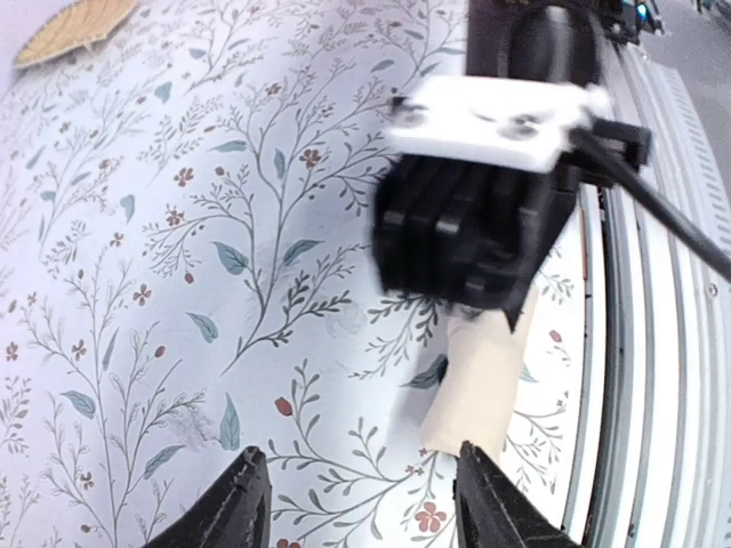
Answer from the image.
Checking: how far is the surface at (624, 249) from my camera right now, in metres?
0.227 m
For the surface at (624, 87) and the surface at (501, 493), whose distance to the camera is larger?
The surface at (624, 87)
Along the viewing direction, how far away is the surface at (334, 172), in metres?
0.254 m
